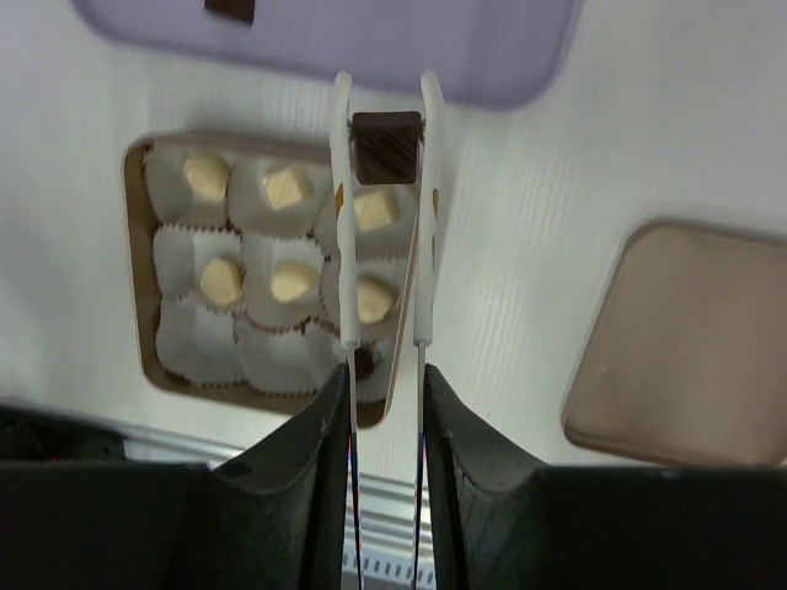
### Does the dark brown chocolate square located at (386, 138) measure less than 5 centimeters from side to side? Write 1 for yes and 0 for no.
1

### What's the 3D distance the purple tray located at (493, 52) to the dark brown chocolate square located at (386, 138), in centimetres? Answer in a sentence.
The distance is about 16.8 centimeters.

### What depth does the camera see the purple tray at, in centimetres? Answer in a sentence.
I'd say 28.8 centimeters.

